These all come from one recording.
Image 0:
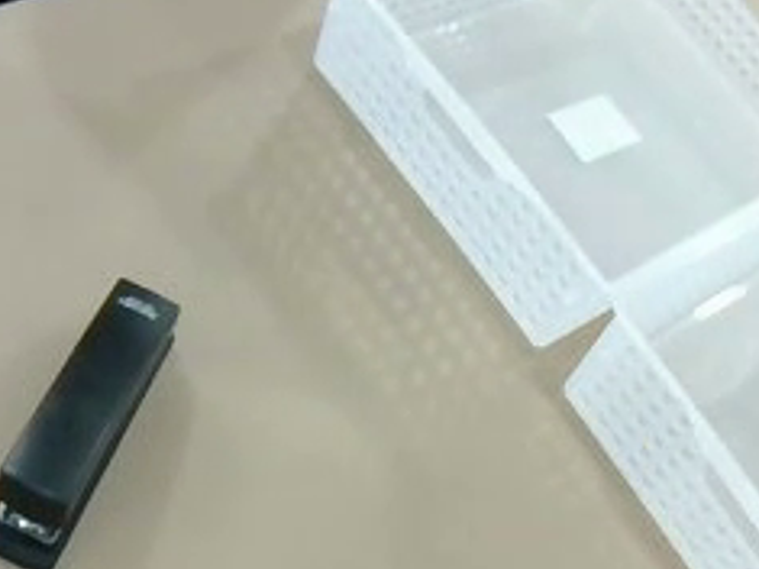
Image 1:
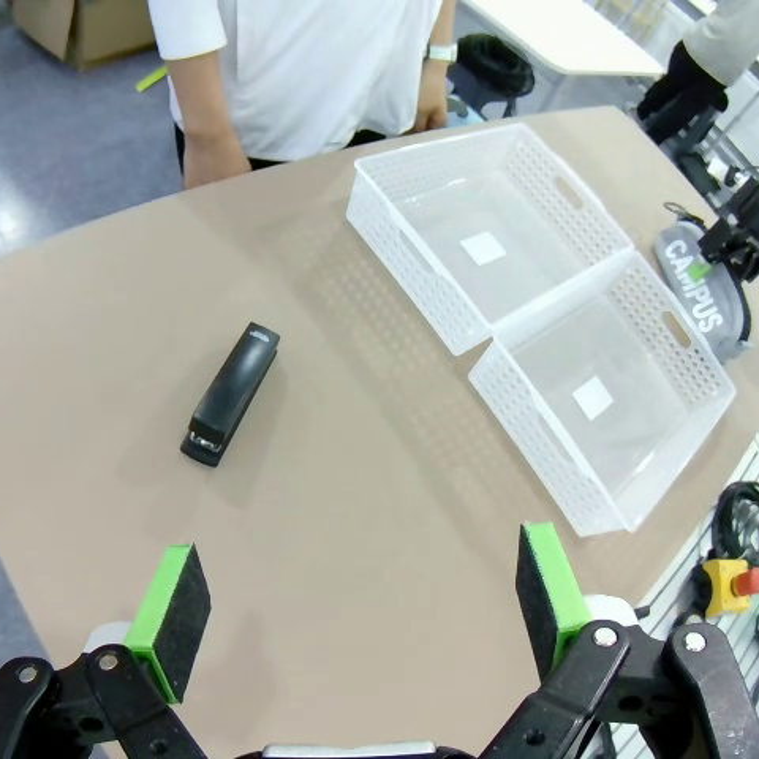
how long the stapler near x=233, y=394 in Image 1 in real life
Estimated 120 mm.
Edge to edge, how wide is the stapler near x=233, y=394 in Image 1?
My estimate is 33 mm.
